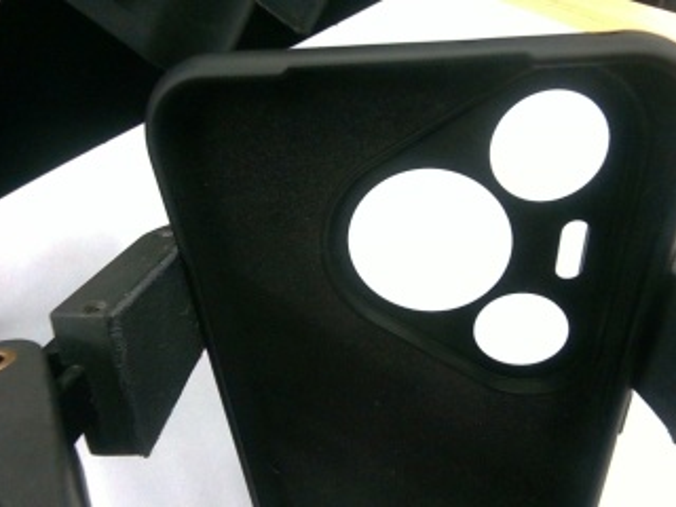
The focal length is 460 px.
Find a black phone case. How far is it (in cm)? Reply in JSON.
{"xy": [383, 417], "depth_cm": 9.2}
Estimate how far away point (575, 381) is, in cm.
8.3
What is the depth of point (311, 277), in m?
0.080
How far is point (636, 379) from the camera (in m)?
0.085
